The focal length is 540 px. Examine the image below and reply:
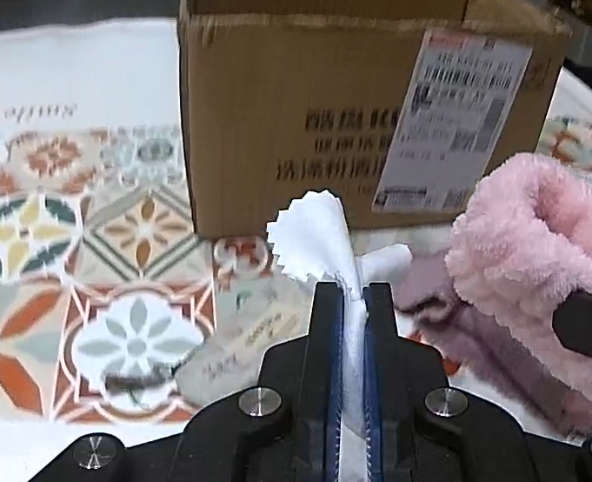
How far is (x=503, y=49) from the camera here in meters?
0.28

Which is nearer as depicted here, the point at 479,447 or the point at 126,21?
the point at 479,447

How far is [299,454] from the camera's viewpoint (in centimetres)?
7.8

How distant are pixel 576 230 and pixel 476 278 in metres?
0.04

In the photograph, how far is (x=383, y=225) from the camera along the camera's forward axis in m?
0.36

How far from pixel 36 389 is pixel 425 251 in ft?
0.82

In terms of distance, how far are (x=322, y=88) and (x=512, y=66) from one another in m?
0.12

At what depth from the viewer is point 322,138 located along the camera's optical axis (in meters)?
0.30

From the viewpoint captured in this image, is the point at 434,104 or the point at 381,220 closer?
the point at 434,104

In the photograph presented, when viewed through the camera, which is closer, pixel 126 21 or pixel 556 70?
pixel 556 70

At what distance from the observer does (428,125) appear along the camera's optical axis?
30.5 centimetres

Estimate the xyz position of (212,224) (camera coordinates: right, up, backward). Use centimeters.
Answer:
(-5.3, 1.0, -33.4)

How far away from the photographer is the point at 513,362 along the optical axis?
264 mm

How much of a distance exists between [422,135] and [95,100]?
13.15 inches

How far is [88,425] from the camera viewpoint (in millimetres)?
241

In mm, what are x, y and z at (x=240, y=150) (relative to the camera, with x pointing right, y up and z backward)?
(-32, 51, -298)

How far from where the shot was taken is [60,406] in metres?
0.25

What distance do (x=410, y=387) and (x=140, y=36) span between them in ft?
2.07

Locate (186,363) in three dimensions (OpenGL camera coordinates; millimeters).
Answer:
(-58, -65, -272)

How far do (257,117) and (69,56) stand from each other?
0.41m

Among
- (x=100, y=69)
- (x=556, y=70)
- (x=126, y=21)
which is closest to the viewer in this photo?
(x=556, y=70)

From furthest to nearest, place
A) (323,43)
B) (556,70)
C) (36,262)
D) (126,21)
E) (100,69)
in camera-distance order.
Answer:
(126,21), (100,69), (36,262), (556,70), (323,43)

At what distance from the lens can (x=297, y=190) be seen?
0.33 m
